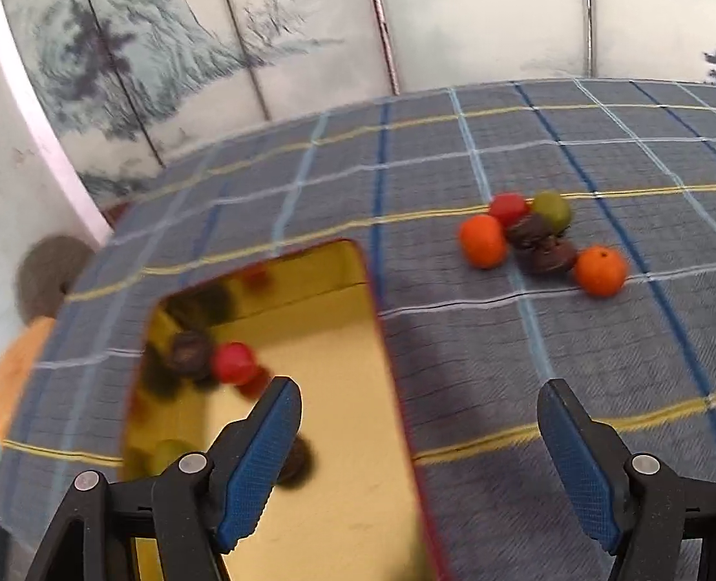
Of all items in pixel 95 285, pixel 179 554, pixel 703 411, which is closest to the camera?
pixel 179 554

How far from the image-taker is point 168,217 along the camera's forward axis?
1.673ft

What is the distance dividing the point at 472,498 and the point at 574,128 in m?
0.44

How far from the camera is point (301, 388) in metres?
0.27

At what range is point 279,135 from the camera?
59.6 centimetres

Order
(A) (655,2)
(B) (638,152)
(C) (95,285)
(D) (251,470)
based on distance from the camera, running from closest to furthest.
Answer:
(D) (251,470) < (B) (638,152) < (C) (95,285) < (A) (655,2)

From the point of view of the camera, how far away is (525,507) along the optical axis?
17.2 cm

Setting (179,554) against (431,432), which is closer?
(179,554)

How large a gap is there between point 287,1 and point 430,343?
3.302 feet

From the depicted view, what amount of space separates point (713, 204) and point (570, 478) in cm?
37.0

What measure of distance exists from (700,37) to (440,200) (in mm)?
908

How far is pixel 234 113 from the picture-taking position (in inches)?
46.71

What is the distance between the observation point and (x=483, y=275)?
28.8cm

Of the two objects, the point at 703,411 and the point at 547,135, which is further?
the point at 547,135

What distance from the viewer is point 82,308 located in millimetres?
427

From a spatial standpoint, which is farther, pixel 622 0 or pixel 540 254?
pixel 622 0

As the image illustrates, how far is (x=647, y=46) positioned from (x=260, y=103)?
113.5 cm

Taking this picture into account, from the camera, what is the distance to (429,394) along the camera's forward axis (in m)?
0.23

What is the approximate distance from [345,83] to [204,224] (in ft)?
2.29

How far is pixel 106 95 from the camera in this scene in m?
1.13

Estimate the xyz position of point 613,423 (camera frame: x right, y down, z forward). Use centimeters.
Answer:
(14.3, 7.9, 18.3)

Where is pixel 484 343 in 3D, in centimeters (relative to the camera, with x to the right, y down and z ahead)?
(8.2, 3.5, 24.8)

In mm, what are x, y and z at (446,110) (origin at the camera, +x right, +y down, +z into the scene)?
(120, -257, 512)
